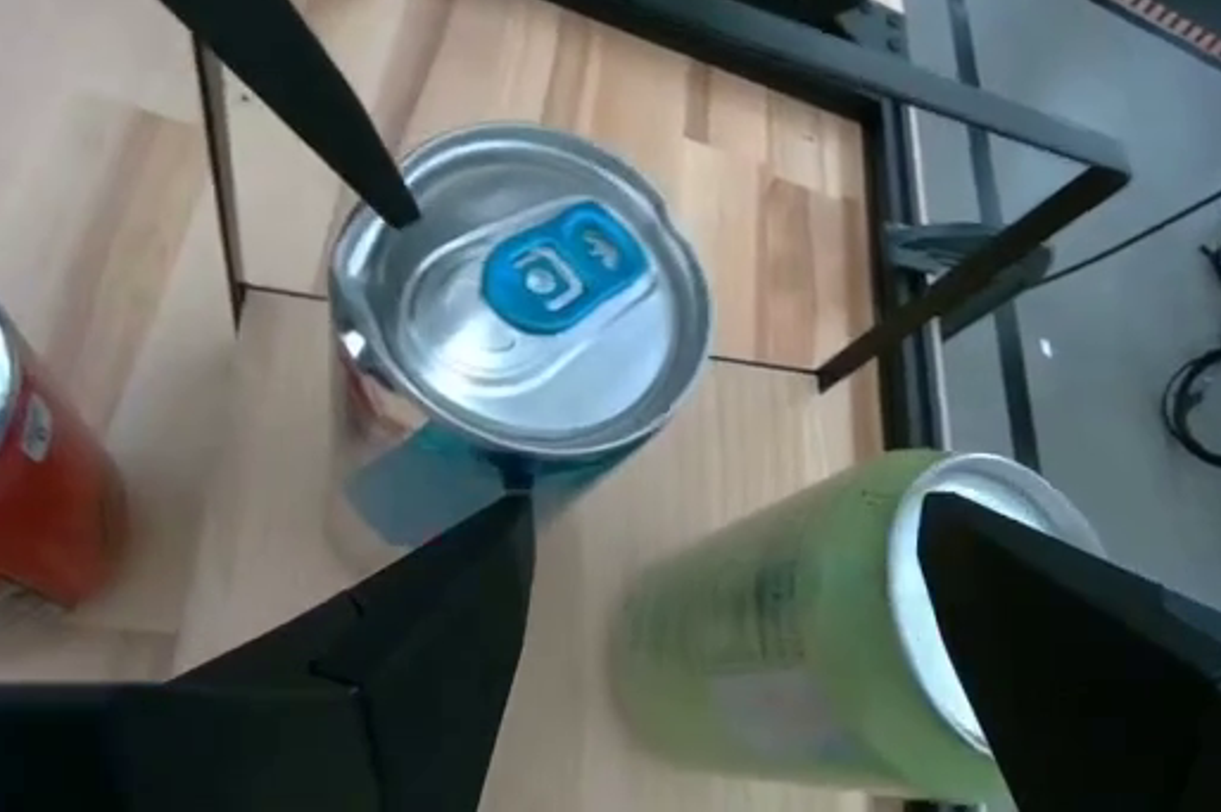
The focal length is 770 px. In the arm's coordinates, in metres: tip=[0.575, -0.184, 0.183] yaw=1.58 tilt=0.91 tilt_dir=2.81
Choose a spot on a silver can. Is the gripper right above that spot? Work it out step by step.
Silver can: pixel (523, 309)
Spot straight below the gripper: (488, 667)
Gap right in the picture ≈ -0.035 m (measured in the arm's xy plane; from this camera angle, the point appears right of the landing spot)
Gap up in the picture ≈ 0.024 m
Picture right, in the arm's axes = (cos(yaw), sin(yaw)) = (cos(1.58), sin(1.58)) = (-0.009, 1.000)
Picture up, in the arm's axes = (-sin(yaw), cos(yaw)) = (-1.000, -0.009)
Move = gap right × picture right + gap up × picture up = -0.035 × (-0.009, 1.000) + 0.024 × (-1.000, -0.009) = (-0.024, -0.035) m
Goal = tip + move = (0.575, -0.184) + (-0.024, -0.035) = (0.551, -0.219) m
Distance to move = √((-0.024)² + (-0.035)²) = 0.042 m
Lined up (within 0.02 m)? 0.042 ≥ 0.02, so no
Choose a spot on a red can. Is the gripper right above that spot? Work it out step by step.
Red can: pixel (17, 499)
Spot straight below the gripper: (488, 667)
Gap right in the picture ≈ -0.110 m
Gap up in the picture ≈ 0.012 m
Picture right, in the arm's axes = (cos(yaw), sin(yaw)) = (cos(1.58), sin(1.58)) = (-0.009, 1.000)
Picture up, in the arm's axes = (-sin(yaw), cos(yaw)) = (-1.000, -0.009)
Move = gap right × picture right + gap up × picture up = -0.110 × (-0.009, 1.000) + 0.012 × (-1.000, -0.009) = (-0.011, -0.110) m
Goal = tip + move = (0.575, -0.184) + (-0.011, -0.110) = (0.564, -0.294) m
Distance to move = √((-0.011)² + (-0.110)²) = 0.111 m
Lined up (within 0.02 m)? 0.111 ≥ 0.02, so no
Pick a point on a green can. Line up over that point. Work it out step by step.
Green can: pixel (782, 673)
Spot straight below the gripper: (488, 667)
Gap right in the picture ≈ 0.030 m
Gap up in the picture ≈ -0.015 m
Picture right, in the arm's axes = (cos(yaw), sin(yaw)) = (cos(1.58), sin(1.58)) = (-0.009, 1.000)
Picture up, in the arm's axes = (-sin(yaw), cos(yaw)) = (-1.000, -0.009)
Move = gap right × picture right + gap up × picture up = 0.030 × (-0.009, 1.000) + (-0.015) × (-1.000, -0.009) = (0.015, 0.030) m
Goal = tip + move = (0.575, -0.184) + (0.015, 0.030) = (0.590, -0.154) m
Distance to move = √(0.015² + 0.030²) = 0.034 m
Lined up before the move (within 0.02 m)? 0.034 ≥ 0.02, so no
